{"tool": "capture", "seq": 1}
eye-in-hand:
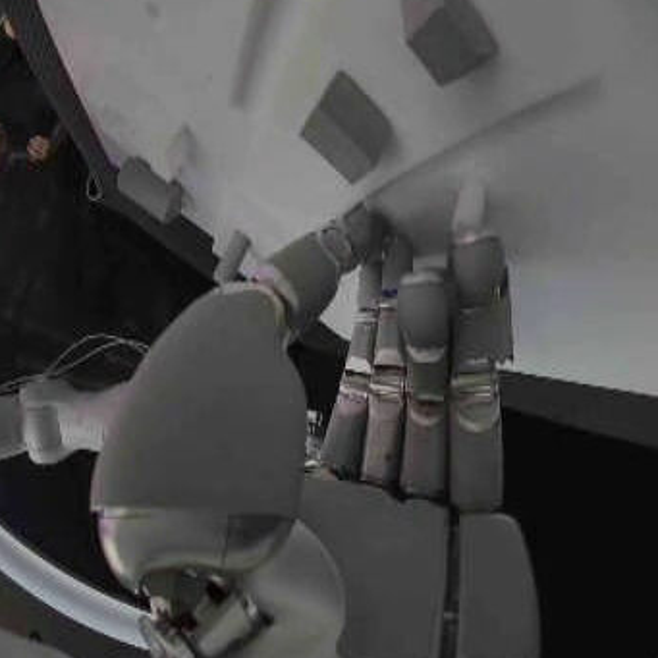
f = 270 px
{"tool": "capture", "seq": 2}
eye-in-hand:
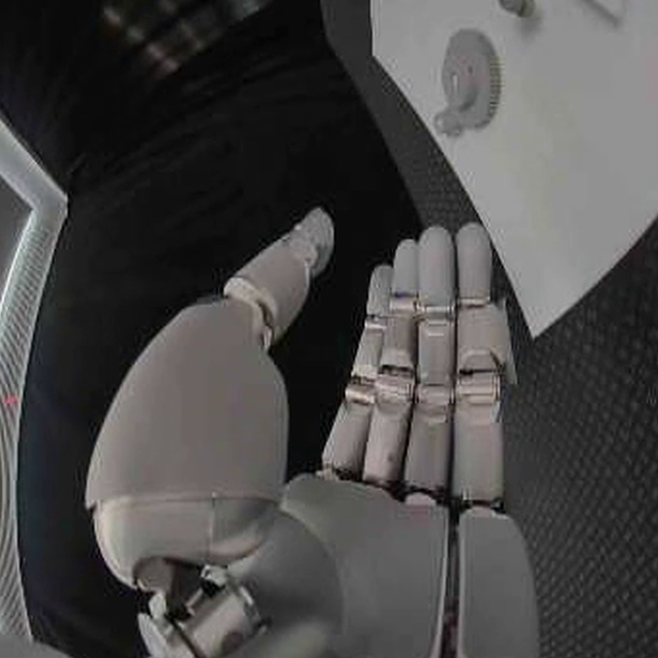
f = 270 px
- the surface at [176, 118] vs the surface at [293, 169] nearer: the surface at [293, 169]
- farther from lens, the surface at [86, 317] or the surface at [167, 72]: the surface at [167, 72]
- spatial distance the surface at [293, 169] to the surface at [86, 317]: 923 mm
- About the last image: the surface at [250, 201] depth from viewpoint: 880 mm
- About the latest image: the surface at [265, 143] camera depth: 966 mm
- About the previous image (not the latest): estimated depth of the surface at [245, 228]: 179 mm
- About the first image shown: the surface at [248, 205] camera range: 165 mm
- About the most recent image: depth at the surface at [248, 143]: 970 mm
